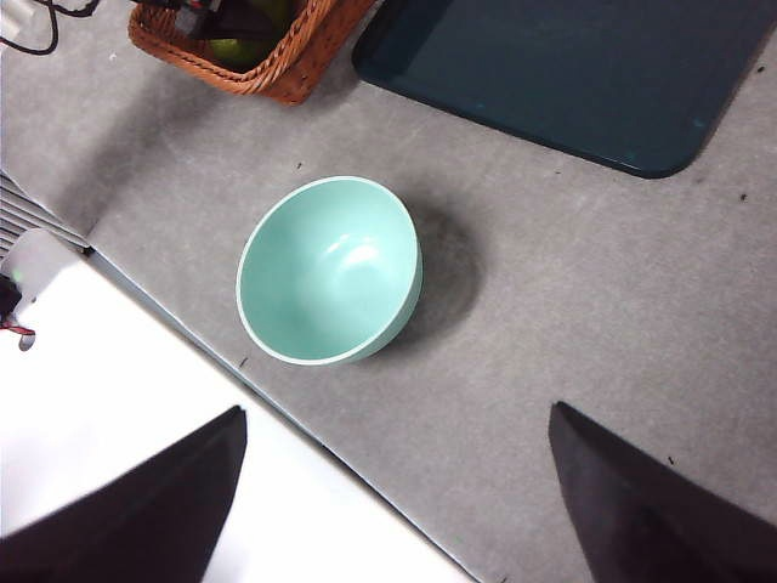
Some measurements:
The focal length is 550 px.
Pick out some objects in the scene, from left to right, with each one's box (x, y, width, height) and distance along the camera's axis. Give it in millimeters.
- brown wicker basket: [129, 0, 245, 104], 414 mm
- green avocado: [209, 0, 84, 73], 445 mm
- mint green bowl: [237, 176, 185, 190], 381 mm
- dark tray: [353, 0, 424, 177], 343 mm

